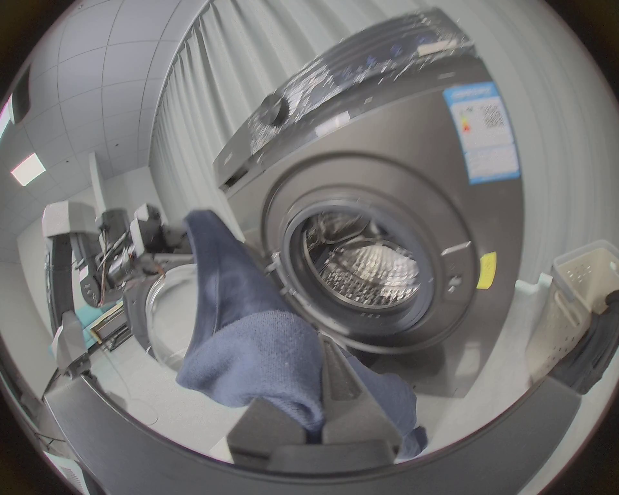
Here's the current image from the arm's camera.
In this image, the depth of the spot at pixel (340,186) is roughly 10in.
The Euclidean distance from the spot at pixel (167,322) to the spot at pixel (299,181) measures 18in.
Between the spot at pixel (363,304) and the spot at pixel (430,245), the greater distance from the camera belongs to the spot at pixel (363,304).
